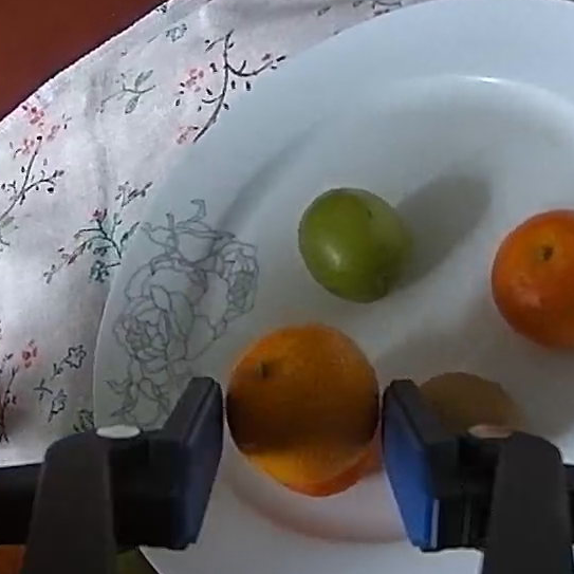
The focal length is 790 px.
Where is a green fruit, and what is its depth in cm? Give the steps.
Pixel: (354, 243)
Opposite edges: (311, 201), (394, 284)
Span in the image = √((394 - 311)² + (284 - 201)²) = 117 px
Physical span ≈ 3.2 cm
Depth = focal length × physical span / span in the image = 790 × 3.2 / 117 = 21.6 cm
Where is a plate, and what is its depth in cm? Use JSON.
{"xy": [518, 53], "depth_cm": 23.3}
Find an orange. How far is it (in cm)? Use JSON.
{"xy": [303, 396], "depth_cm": 13.6}
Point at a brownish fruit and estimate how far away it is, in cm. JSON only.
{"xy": [465, 402], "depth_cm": 16.4}
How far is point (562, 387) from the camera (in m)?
0.18
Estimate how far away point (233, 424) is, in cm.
13.9
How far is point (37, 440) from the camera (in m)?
0.27
